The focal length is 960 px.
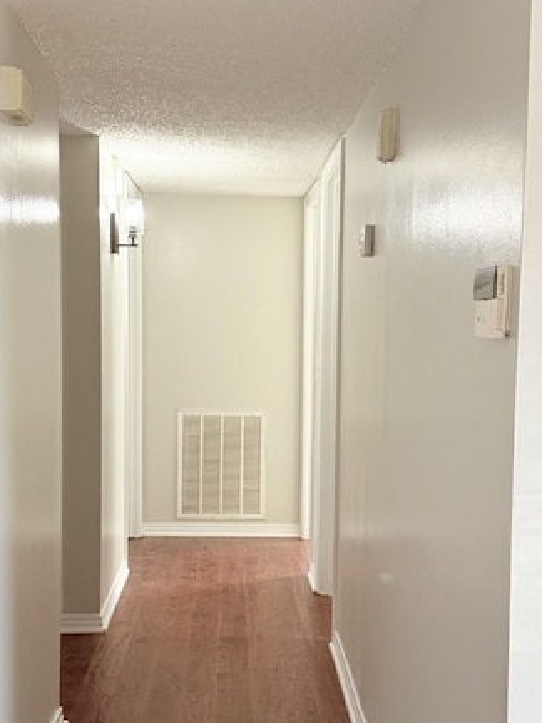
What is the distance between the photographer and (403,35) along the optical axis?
8.03ft

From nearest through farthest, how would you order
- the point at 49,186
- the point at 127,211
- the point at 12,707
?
1. the point at 12,707
2. the point at 49,186
3. the point at 127,211

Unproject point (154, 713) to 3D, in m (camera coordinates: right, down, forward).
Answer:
(-0.40, 1.22, 3.27)

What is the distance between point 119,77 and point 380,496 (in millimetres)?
1500

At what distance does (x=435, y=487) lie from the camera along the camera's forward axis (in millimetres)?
1995

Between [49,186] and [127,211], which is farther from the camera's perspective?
[127,211]

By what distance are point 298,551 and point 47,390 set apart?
3130 millimetres

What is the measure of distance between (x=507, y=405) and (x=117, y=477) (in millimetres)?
3452

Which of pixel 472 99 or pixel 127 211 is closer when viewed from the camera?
pixel 472 99

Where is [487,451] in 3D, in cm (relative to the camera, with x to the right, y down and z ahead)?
(36, 15, 160)

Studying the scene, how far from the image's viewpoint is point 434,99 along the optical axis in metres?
2.12

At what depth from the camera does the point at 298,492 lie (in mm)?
6085

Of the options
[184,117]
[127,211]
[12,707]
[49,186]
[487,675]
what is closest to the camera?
[487,675]

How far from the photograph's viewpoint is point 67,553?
4092 mm

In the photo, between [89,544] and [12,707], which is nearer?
[12,707]

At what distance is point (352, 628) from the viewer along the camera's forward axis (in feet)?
11.1

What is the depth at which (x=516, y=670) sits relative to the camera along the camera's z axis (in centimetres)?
145

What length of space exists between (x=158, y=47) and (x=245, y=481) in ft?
12.5

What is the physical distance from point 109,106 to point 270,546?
3.22 m

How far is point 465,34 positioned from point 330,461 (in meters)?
2.85

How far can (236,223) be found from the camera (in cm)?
609

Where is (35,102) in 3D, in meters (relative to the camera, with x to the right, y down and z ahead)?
(-0.64, -0.70, 2.61)

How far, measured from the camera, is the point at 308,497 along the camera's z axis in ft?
19.2
